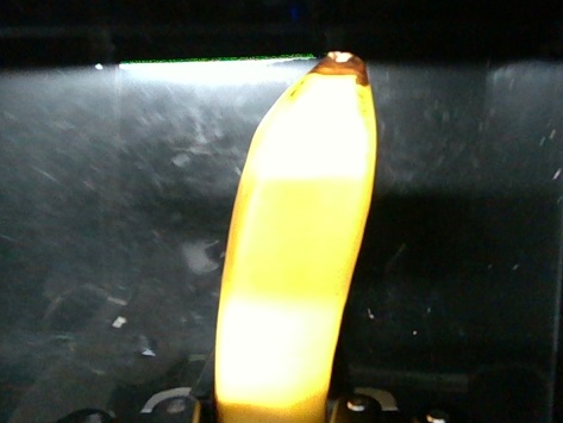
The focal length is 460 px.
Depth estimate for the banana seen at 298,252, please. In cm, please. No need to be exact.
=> 11 cm
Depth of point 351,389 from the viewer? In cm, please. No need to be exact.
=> 13 cm
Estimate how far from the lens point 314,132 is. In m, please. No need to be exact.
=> 0.11 m
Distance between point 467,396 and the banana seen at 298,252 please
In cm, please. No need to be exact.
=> 10 cm
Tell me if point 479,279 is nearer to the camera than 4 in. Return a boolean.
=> false
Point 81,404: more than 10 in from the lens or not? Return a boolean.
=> false
